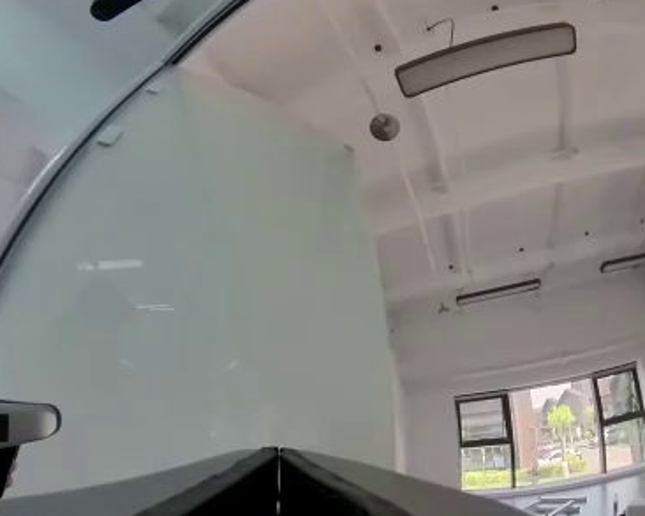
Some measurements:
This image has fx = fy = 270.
Looking through the camera, the pane at (198, 305) is about 0.481 meters away.
The point at (499, 217) sits 3.096 meters from the camera.
The Euclidean distance from the pane at (198, 305) to the point at (194, 198) measures 0.282 meters.
Seen from the camera, the point at (335, 169) lies at a depth of 1.075 meters.
